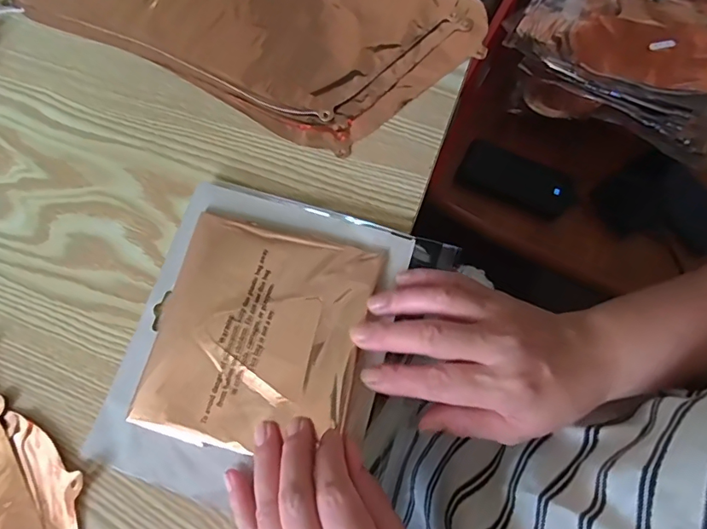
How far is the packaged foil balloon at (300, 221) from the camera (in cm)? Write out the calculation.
Endpoints: (332, 211), (202, 505)
Physical size ~ 20.9 cm
Size in pixels = sqrt((332 - 202)**2 + (505 - 211)**2) = 321 px
Focal length ~ 490 px
Distance = focal length * physical size / size in pixels = 490 * 20.9 / 321 = 31.9 cm
